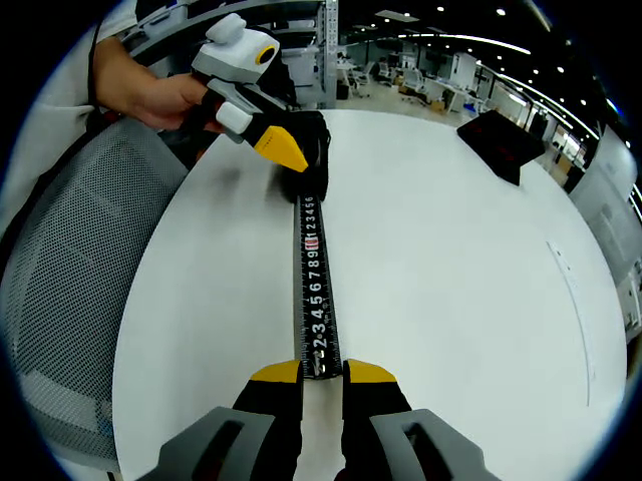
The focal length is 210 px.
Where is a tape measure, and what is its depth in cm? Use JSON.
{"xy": [317, 348], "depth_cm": 11.8}
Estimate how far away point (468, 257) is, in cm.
18.4
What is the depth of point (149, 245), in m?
0.19
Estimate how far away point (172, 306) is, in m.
0.15
